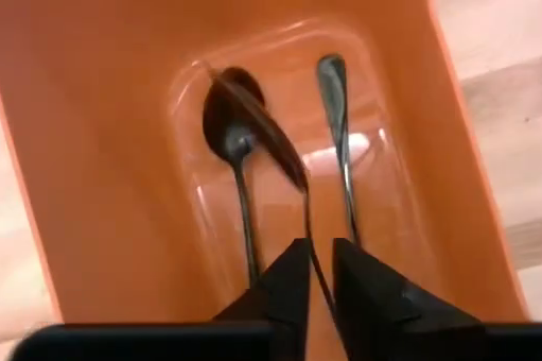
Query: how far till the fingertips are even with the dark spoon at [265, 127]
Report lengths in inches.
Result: 5.1 inches
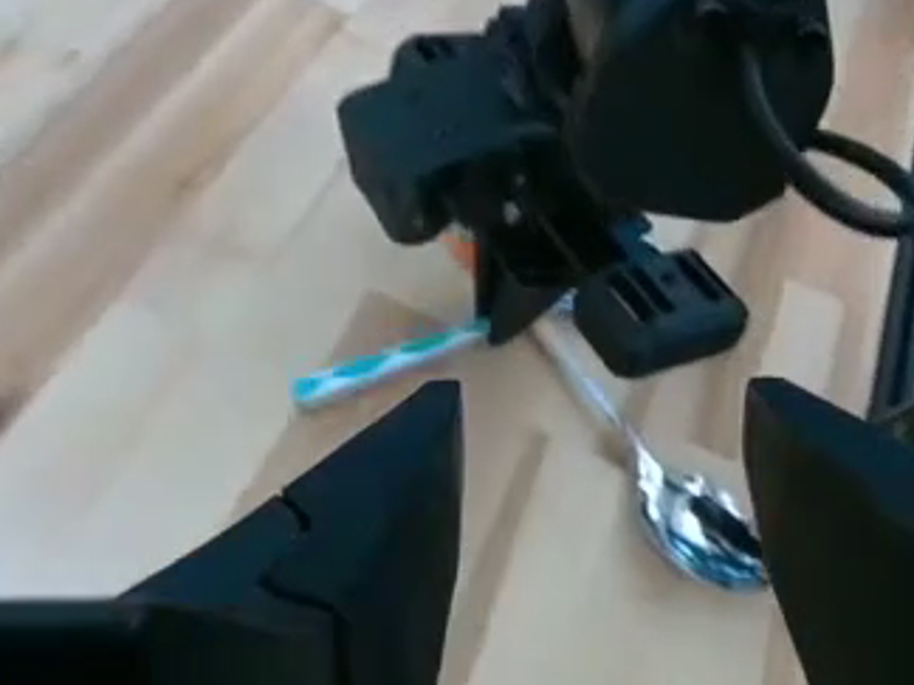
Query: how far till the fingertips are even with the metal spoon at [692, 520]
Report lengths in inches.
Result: 8.5 inches
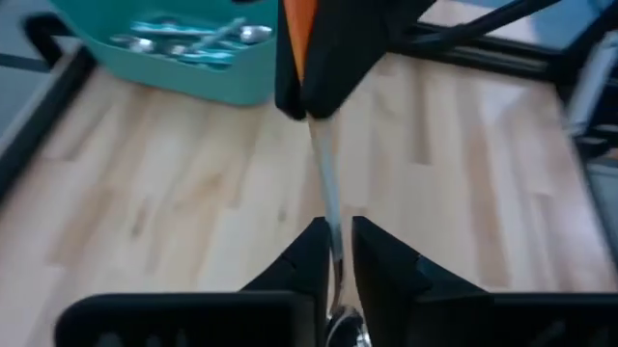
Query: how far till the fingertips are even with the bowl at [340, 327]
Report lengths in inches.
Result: 5.8 inches
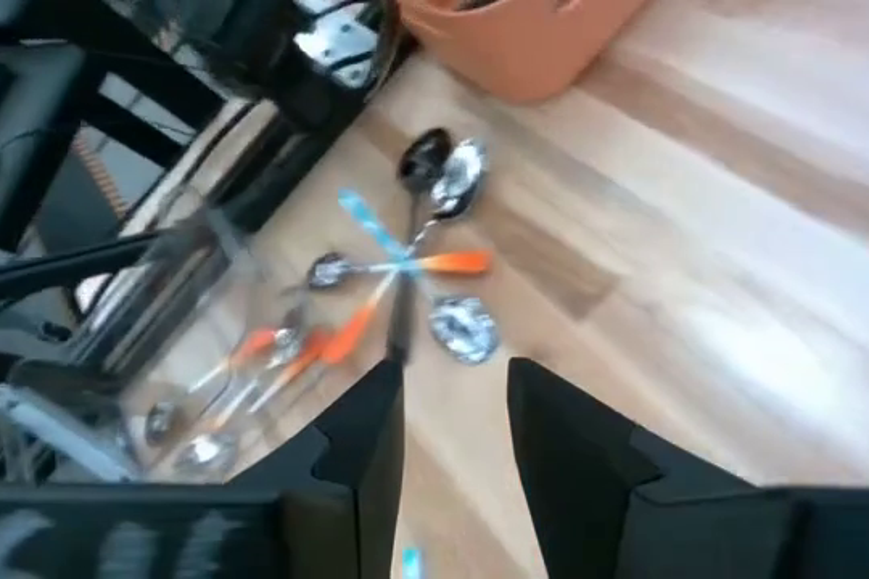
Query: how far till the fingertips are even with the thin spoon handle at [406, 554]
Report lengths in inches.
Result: 6.5 inches
